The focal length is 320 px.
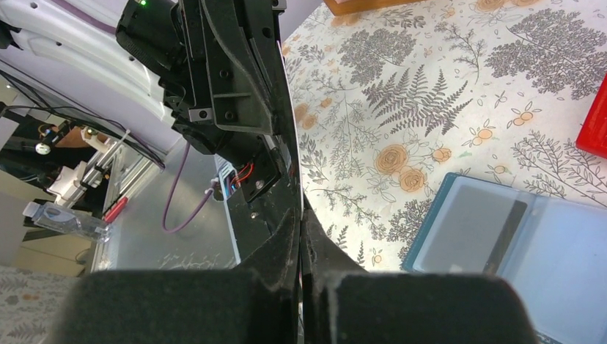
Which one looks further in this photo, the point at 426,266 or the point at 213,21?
the point at 426,266

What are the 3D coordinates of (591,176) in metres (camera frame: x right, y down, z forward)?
(0.219, 0.003, 0.238)

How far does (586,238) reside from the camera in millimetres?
211

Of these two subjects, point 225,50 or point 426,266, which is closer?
point 225,50

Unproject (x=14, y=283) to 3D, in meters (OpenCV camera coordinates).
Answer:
(-1.632, 0.629, 1.763)

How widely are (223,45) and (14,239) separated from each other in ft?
8.79

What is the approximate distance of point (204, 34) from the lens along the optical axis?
21.8 centimetres

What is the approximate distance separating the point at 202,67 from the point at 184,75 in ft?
0.34

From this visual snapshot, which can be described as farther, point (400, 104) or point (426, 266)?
point (400, 104)

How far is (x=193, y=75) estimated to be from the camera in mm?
237

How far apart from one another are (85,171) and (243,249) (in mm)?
1117

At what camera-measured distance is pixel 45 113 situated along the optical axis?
25.90 inches

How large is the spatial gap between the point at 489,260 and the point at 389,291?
0.26 metres

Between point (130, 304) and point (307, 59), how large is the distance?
0.61 meters

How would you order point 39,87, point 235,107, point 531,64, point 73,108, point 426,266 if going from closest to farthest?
1. point 235,107
2. point 426,266
3. point 531,64
4. point 39,87
5. point 73,108

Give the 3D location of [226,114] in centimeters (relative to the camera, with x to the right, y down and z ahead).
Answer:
(-5.3, -3.9, 22.0)

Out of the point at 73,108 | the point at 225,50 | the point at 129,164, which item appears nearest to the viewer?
the point at 225,50

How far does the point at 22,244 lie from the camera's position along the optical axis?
6.815 feet

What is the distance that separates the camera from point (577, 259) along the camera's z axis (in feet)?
0.68

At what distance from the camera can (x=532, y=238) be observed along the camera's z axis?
0.23 metres

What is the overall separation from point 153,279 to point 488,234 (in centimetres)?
27.9

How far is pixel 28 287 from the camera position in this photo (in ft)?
5.92

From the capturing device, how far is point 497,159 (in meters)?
0.29
